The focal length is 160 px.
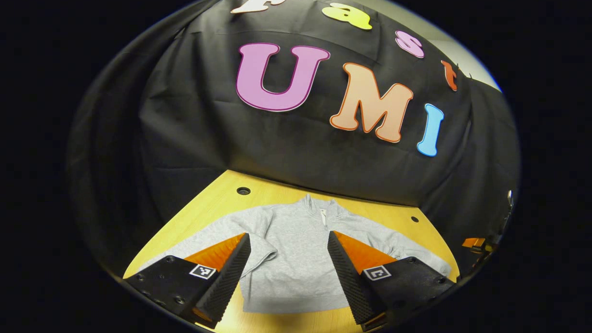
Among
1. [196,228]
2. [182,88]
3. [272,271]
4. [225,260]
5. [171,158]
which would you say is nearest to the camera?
[225,260]

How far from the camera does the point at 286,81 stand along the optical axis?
461mm

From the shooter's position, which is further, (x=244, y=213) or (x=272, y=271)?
(x=244, y=213)

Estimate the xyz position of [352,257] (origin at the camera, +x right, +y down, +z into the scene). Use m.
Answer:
(0.044, 0.080, 0.095)

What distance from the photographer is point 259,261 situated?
272mm

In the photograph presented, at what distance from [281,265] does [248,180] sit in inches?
16.03

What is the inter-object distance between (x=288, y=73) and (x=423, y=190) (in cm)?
84.2

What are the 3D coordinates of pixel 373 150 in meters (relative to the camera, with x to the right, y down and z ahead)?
(0.295, -0.072, 0.531)

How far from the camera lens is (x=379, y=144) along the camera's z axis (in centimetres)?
51.9

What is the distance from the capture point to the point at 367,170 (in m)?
0.57

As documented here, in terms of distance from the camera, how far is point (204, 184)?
2.009 feet

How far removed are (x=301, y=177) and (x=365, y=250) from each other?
52.7cm

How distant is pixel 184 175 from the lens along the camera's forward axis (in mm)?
551

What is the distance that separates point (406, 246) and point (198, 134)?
907 millimetres

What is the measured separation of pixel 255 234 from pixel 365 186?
0.48 metres

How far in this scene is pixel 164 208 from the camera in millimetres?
539

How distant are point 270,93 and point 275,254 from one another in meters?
0.56

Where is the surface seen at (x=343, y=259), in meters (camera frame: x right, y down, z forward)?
(0.038, 0.082, 0.095)

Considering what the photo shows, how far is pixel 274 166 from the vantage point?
2.032ft

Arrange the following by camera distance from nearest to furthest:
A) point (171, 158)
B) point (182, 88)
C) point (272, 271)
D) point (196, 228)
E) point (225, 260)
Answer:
1. point (225, 260)
2. point (272, 271)
3. point (196, 228)
4. point (182, 88)
5. point (171, 158)

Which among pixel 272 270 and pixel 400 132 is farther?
pixel 400 132

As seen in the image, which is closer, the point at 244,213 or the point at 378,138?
the point at 244,213

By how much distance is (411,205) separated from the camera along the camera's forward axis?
0.62 m
